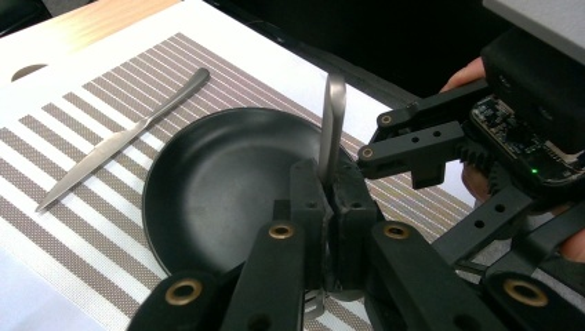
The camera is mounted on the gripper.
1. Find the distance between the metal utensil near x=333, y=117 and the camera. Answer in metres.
about 0.081 metres
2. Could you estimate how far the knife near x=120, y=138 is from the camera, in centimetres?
about 30.4 centimetres
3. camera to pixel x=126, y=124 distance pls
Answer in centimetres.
about 31.8 centimetres
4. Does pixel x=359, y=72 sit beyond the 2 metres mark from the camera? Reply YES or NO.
NO
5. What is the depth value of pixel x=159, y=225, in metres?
about 0.249 metres
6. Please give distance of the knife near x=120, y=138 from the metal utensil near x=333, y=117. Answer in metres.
about 0.291 metres
